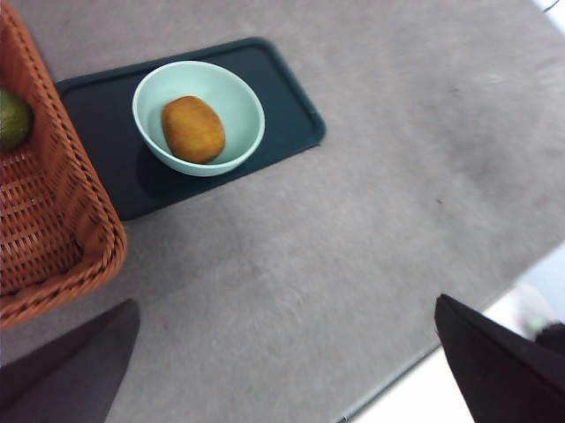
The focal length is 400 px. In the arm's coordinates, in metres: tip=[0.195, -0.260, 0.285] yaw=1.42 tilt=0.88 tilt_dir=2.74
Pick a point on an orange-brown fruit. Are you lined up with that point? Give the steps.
Orange-brown fruit: at (192, 129)
Spot straight below the gripper: (203, 383)
Gap right in the picture ≈ -0.037 m
Gap up in the picture ≈ 0.219 m
Picture right, in the arm's axes = (cos(yaw), sin(yaw)) = (cos(1.42), sin(1.42)) = (0.150, 0.989)
Picture up, in the arm's axes = (-sin(yaw), cos(yaw)) = (-0.989, 0.150)
Move = gap right × picture right + gap up × picture up = -0.037 × (0.150, 0.989) + 0.219 × (-0.989, 0.150) = (-0.222, -0.004) m
New position = tip + move = (0.195, -0.260) + (-0.222, -0.004) = (-0.027, -0.264) m
Length of the move = √((-0.222)² + (-0.004)²) = 0.222 m
Lined up (within 0.02 m)? 0.222 ≥ 0.02, so no
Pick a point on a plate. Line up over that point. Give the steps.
Plate: at (287, 98)
Spot straight below the gripper: (203, 383)
Gap right in the picture ≈ 0.069 m
Gap up in the picture ≈ 0.324 m
Picture right, in the arm's axes = (cos(yaw), sin(yaw)) = (cos(1.42), sin(1.42)) = (0.150, 0.989)
Picture up, in the arm's axes = (-sin(yaw), cos(yaw)) = (-0.989, 0.150)
Move = gap right × picture right + gap up × picture up = 0.069 × (0.150, 0.989) + 0.324 × (-0.989, 0.150) = (-0.310, 0.117) m
New position = tip + move = (0.195, -0.260) + (-0.310, 0.117) = (-0.115, -0.143) m
Length of the move = √((-0.310)² + 0.117²) = 0.331 m
Lined up already (within 0.02 m)? 0.331 ≥ 0.02, so no
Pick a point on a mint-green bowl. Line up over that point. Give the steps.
Mint-green bowl: at (240, 98)
Spot straight below the gripper: (203, 383)
Gap right in the picture ≈ 0.007 m
Gap up in the picture ≈ 0.273 m
Picture right, in the arm's axes = (cos(yaw), sin(yaw)) = (cos(1.42), sin(1.42)) = (0.150, 0.989)
Picture up, in the arm's axes = (-sin(yaw), cos(yaw)) = (-0.989, 0.150)
Move = gap right × picture right + gap up × picture up = 0.007 × (0.150, 0.989) + 0.273 × (-0.989, 0.150) = (-0.269, 0.048) m
New position = tip + move = (0.195, -0.260) + (-0.269, 0.048) = (-0.074, -0.212) m
Length of the move = √((-0.269)² + 0.048²) = 0.273 m
Lined up already (within 0.02 m)? 0.273 ≥ 0.02, so no
